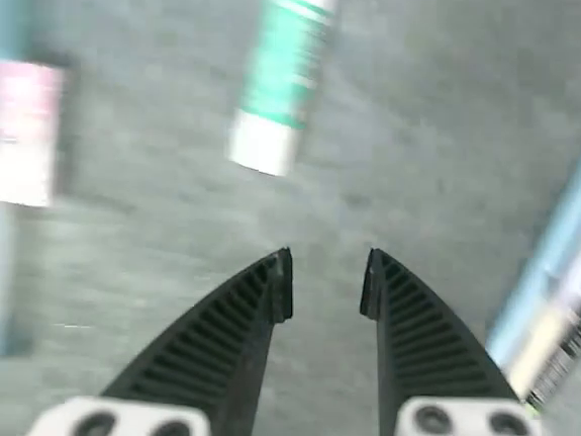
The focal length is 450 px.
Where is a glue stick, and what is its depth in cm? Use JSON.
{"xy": [280, 76], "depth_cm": 19.8}
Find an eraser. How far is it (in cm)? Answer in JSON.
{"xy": [27, 132], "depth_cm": 20.2}
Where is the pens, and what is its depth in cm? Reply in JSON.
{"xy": [577, 264], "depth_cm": 22.4}
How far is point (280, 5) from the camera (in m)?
0.191
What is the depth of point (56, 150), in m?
0.205
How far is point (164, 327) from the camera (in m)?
0.229
